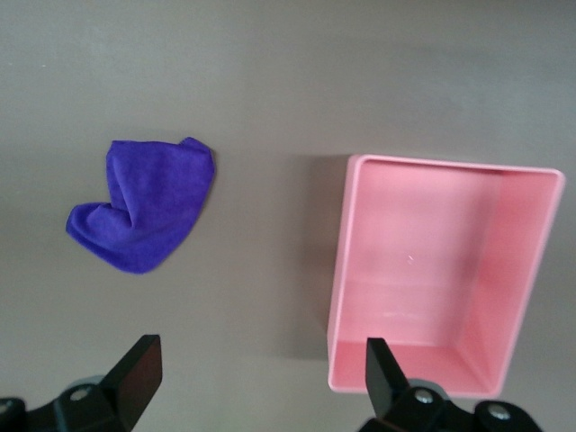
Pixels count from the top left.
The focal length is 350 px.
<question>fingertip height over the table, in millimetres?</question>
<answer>343 millimetres</answer>
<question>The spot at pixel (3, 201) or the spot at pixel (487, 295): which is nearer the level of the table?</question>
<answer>the spot at pixel (3, 201)</answer>
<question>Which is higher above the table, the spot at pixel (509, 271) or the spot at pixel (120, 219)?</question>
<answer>the spot at pixel (509, 271)</answer>
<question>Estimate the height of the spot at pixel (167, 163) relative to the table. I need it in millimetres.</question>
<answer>16 millimetres</answer>
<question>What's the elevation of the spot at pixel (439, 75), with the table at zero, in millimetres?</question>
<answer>0 millimetres</answer>
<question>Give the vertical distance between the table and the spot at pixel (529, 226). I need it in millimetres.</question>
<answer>77 millimetres</answer>
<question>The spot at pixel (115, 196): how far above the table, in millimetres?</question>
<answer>19 millimetres</answer>
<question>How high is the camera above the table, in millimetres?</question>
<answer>484 millimetres</answer>
